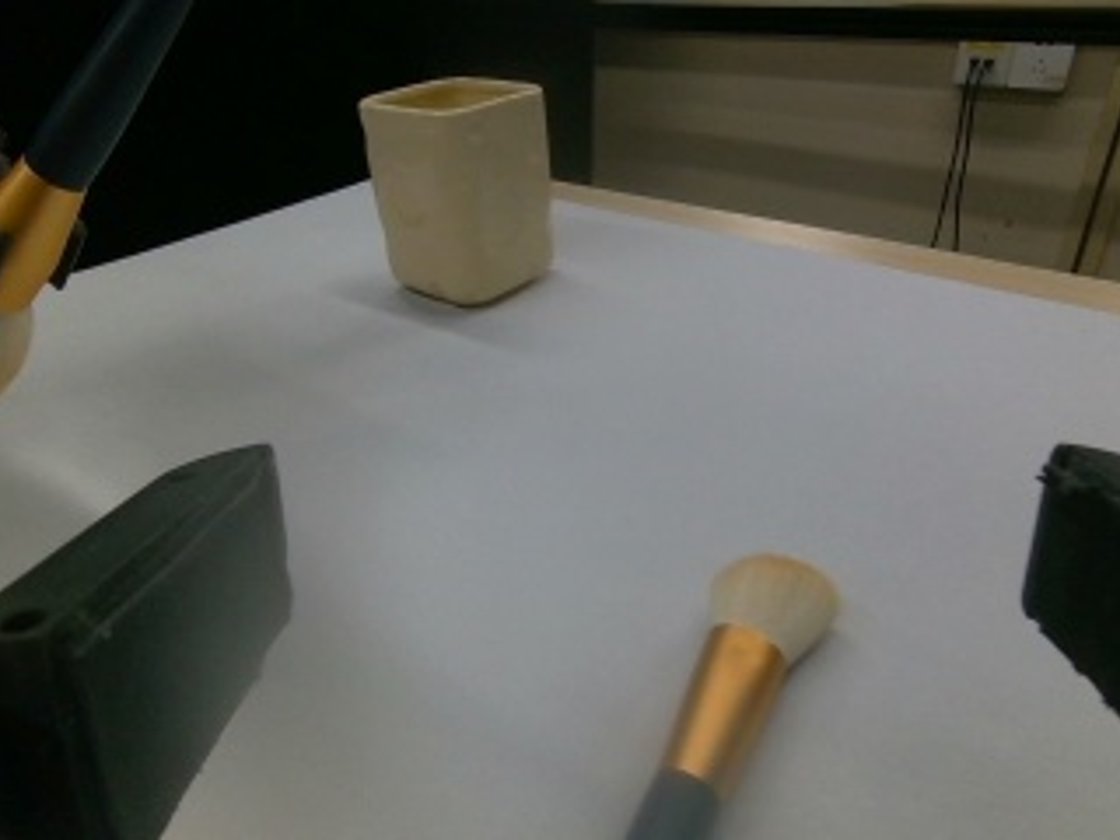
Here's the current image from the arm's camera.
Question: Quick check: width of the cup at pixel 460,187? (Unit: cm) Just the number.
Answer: 9.8

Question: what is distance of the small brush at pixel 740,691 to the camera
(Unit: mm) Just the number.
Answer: 195

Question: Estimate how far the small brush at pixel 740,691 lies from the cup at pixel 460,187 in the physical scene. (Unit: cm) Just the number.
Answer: 29.4

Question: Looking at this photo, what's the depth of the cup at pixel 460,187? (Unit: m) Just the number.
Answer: 0.394

